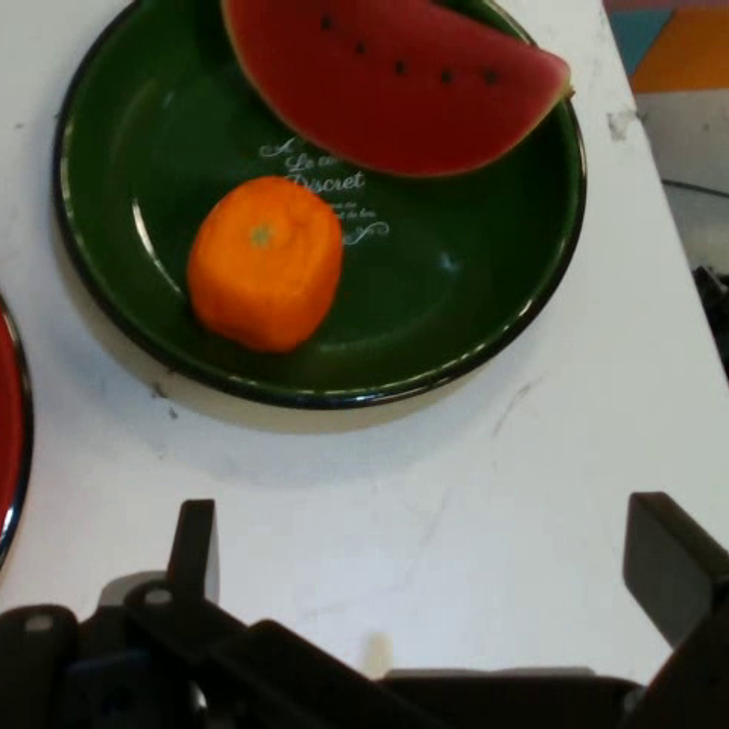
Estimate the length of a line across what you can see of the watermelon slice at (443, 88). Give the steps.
Real size ≈ 13.3 cm
Edge pixels: (255, 88), (570, 88)
Size in pixels = 570 - 255 = 315 px
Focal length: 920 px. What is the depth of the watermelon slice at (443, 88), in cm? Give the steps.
Depth = focal length · real size / size in pixels = 920 · 13.3 / 315 = 38.8 cm
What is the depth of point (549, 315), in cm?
39.9
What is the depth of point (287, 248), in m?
0.349
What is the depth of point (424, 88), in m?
0.372
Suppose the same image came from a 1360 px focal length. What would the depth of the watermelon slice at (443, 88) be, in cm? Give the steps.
Depth = focal length · real size / size in pixels = 1360 · 13.3 / 315 = 57.4 cm
